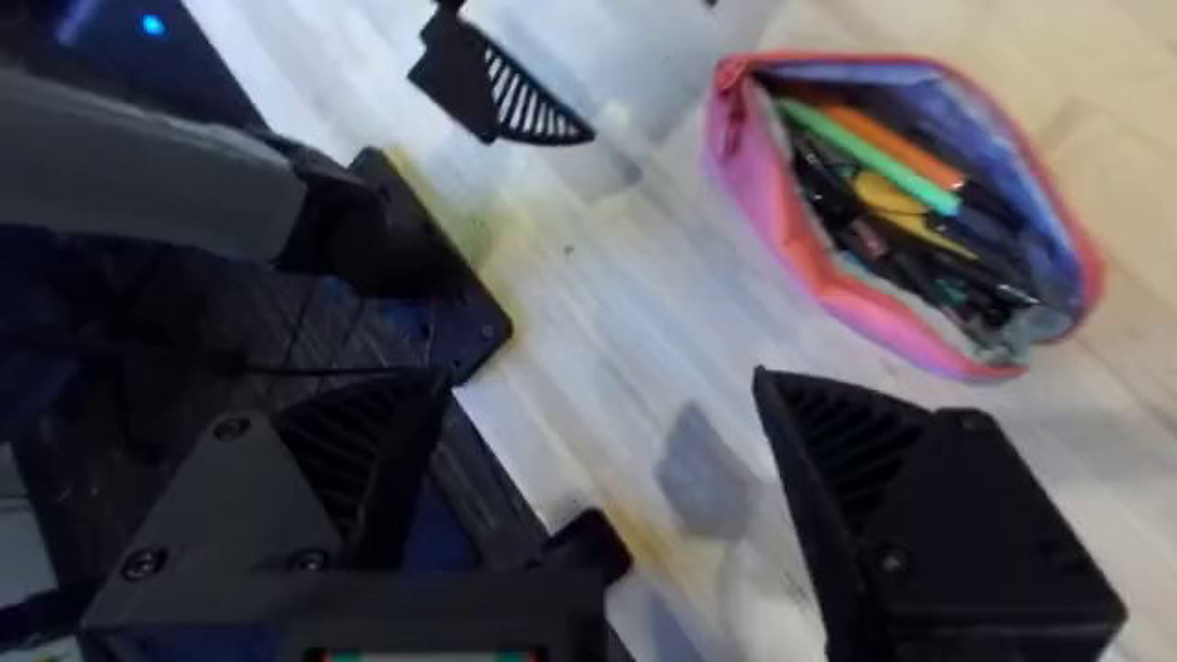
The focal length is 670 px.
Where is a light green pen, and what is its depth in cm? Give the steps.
Pixel: (802, 113)
Endpoints: (779, 99), (957, 210)
Size in pixels = sqrt((957 - 779)^2 + (210 - 99)^2) = 210 px
True size: about 10.7 cm
Distance from the camera = focal length * true size / size in pixels = 670 * 10.7 / 210 = 34.1 cm
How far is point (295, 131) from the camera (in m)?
0.579
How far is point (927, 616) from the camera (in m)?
0.102
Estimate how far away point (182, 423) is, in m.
1.699
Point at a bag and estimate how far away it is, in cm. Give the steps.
Pixel: (925, 92)
Endpoints: (781, 52), (1028, 349)
Size in pixels = sqrt((1028 - 781)^2 + (349 - 52)^2) = 386 px
True size: about 18.6 cm
Distance from the camera = focal length * true size / size in pixels = 670 * 18.6 / 386 = 32.3 cm
